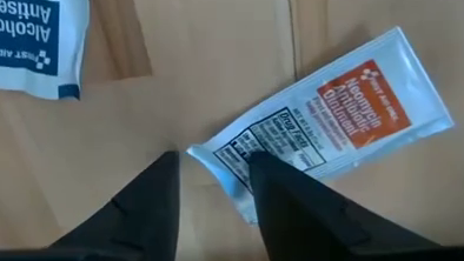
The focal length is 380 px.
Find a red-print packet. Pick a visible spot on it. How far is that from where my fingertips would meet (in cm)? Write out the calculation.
Where the fingertips would meet: pixel (222, 164), depth ≈ 10.9 cm
Red-print packet: pixel (363, 107), depth ≈ 9.0 cm
Ahead = object depth - fingertip depth = 9.0 - 10.9 = -1.9 cm
Right of the fingertips ≈ 3.1 cm
Down from the fingertips ≈ -1.7 cm
Straight-line distance = √(ahead² + right² + down²) = √((-1.9)² + 3.1² + (-1.7)²) = 4.0 cm
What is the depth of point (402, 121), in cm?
9.2
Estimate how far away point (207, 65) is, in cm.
8.8
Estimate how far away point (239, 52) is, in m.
0.087
